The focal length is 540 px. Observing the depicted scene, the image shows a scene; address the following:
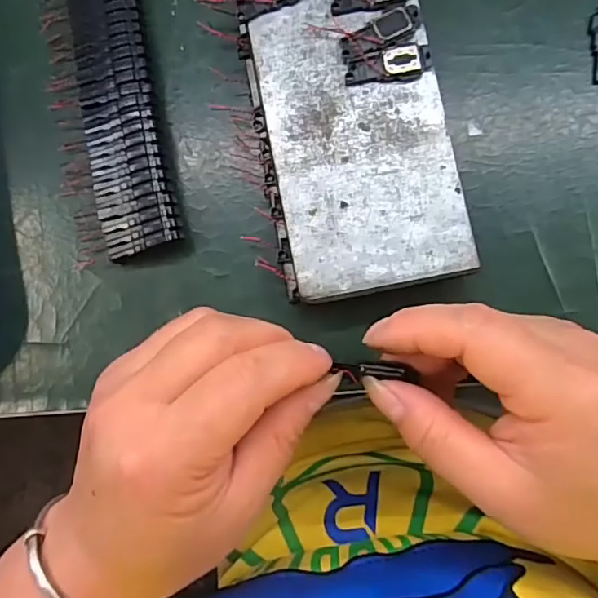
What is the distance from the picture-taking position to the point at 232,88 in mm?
281

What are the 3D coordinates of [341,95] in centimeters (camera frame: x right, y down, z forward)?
(1.9, -9.3, 24.1)

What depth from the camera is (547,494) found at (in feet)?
0.581

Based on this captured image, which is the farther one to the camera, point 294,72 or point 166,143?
point 166,143

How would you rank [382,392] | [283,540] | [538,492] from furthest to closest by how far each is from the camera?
[283,540] → [382,392] → [538,492]

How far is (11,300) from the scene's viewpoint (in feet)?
0.940

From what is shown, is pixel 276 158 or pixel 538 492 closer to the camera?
pixel 538 492

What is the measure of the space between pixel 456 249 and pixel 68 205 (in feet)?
0.636

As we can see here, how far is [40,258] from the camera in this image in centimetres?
28.2

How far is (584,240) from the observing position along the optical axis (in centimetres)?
25.1

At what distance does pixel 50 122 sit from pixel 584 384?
10.81 inches

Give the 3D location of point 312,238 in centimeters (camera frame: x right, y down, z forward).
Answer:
(0.6, -2.7, 24.2)

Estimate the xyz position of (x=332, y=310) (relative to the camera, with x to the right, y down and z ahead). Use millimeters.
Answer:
(16, 5, 265)

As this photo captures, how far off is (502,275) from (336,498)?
0.150 metres

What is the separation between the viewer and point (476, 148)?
0.854ft

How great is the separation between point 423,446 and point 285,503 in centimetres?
14.7

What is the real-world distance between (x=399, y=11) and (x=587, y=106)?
0.103m

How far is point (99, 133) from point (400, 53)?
0.500 ft

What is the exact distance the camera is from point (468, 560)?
9.57 inches

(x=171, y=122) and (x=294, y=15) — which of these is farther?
(x=171, y=122)

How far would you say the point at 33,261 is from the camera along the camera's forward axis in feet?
0.930

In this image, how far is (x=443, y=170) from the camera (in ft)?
0.770

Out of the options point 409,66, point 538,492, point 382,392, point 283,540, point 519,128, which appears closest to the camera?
point 538,492
